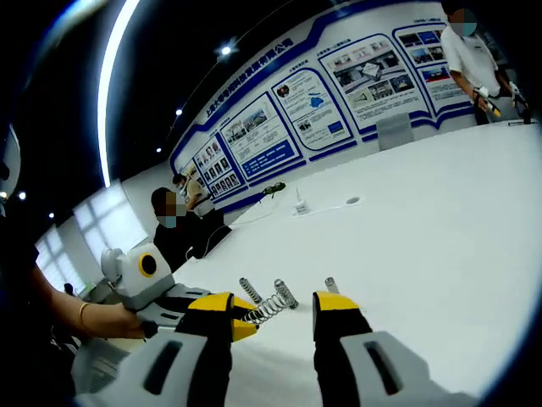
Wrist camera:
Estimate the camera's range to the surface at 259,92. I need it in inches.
83.6 inches
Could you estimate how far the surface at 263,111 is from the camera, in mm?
2259 millimeters
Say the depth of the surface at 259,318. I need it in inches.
5.4 inches
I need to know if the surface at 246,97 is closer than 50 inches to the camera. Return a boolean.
false
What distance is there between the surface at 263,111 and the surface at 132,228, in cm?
406.7 centimeters
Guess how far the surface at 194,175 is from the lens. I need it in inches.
154.0 inches
